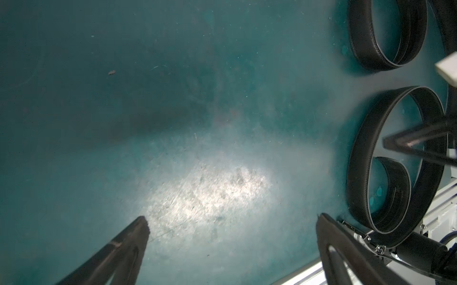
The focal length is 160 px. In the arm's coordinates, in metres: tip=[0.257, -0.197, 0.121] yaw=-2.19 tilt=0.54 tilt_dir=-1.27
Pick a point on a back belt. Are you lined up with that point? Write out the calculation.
Back belt: at (358, 37)
Going straight down, the gripper lands at: (196, 178)
Offset right in the image ≈ 0.267 m
Offset up in the image ≈ 0.200 m
Image right, in the arm's axes = (cos(yaw), sin(yaw)) = (cos(-2.19), sin(-2.19)) = (-0.580, -0.814)
Image up, in the arm's axes = (-sin(yaw), cos(yaw)) = (0.814, -0.580)
Move = offset right × image right + offset up × image up = 0.267 × (-0.580, -0.814) + 0.200 × (0.814, -0.580) = (0.008, -0.333) m
Goal = tip + move = (0.257, -0.197) + (0.008, -0.333) = (0.265, -0.530) m
Distance to move = √(0.008² + (-0.333)²) = 0.333 m
Lined up (within 0.02 m)? 0.333 ≥ 0.02, so no
